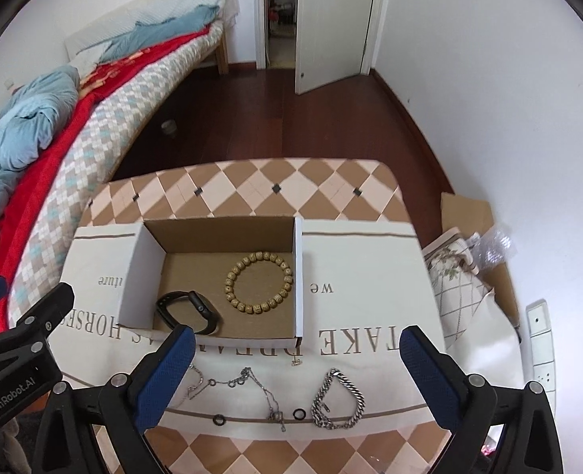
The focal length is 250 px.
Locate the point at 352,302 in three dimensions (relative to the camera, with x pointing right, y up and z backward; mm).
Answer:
(71, -75, -273)

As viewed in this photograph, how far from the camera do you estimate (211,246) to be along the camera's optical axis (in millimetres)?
294

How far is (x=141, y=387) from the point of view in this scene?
2.28 inches

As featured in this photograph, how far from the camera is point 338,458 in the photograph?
17.7cm

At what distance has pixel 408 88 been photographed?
118.5 centimetres

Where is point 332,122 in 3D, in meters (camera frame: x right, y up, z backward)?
(0.223, 0.633, -1.246)

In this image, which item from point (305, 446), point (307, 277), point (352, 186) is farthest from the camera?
point (352, 186)

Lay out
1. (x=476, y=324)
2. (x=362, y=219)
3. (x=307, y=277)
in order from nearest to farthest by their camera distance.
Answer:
1. (x=307, y=277)
2. (x=362, y=219)
3. (x=476, y=324)

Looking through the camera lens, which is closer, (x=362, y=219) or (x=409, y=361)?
(x=409, y=361)

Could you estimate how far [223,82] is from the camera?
1.56 meters

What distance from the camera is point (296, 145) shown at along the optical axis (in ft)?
3.68

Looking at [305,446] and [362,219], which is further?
[362,219]

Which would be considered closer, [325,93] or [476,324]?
[476,324]

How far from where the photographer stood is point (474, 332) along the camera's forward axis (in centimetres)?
46.3

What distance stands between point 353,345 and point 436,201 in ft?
3.22

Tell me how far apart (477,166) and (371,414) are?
935 millimetres

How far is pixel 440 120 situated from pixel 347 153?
50.7 cm

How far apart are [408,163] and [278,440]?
4.039 ft

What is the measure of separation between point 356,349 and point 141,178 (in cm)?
43.4

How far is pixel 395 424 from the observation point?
0.20 meters

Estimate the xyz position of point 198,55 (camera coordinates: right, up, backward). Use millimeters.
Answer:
(-477, 948, -954)

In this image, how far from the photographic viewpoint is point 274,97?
139.8cm

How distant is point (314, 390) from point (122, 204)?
1.332ft
